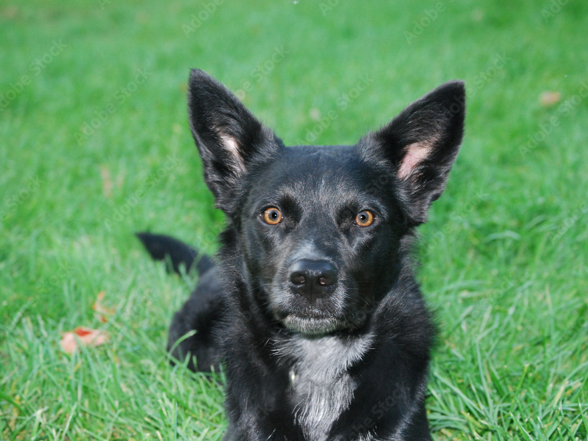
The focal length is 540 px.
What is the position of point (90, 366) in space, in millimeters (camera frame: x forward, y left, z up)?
(3000, 1135, -814)

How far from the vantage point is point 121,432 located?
2.74 meters

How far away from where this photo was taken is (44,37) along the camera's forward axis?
10718 mm

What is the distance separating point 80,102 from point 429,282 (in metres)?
5.37

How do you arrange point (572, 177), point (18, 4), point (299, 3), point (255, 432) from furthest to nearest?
point (18, 4), point (299, 3), point (572, 177), point (255, 432)

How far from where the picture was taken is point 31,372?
291 cm

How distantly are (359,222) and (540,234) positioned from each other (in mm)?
2239

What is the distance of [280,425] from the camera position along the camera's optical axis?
7.67 feet

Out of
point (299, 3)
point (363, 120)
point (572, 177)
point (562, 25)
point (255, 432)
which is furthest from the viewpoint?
point (299, 3)

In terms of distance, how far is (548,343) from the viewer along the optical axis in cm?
307

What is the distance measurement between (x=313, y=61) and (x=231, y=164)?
5.84 m

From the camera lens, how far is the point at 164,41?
971 centimetres

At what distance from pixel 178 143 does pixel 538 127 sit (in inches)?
147

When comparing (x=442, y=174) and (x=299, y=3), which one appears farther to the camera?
(x=299, y=3)

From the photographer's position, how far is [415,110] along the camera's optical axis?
2.44m

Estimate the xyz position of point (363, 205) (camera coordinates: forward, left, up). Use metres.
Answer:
(2.41, -0.31, 0.07)

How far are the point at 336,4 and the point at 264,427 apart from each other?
983 centimetres

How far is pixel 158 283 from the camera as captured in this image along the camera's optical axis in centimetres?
386

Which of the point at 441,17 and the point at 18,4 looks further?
the point at 18,4

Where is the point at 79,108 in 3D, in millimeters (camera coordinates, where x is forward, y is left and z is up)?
(6896, 2749, 1437)

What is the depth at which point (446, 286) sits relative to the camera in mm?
3544

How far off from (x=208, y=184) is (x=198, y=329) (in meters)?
0.99

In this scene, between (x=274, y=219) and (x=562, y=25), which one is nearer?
(x=274, y=219)
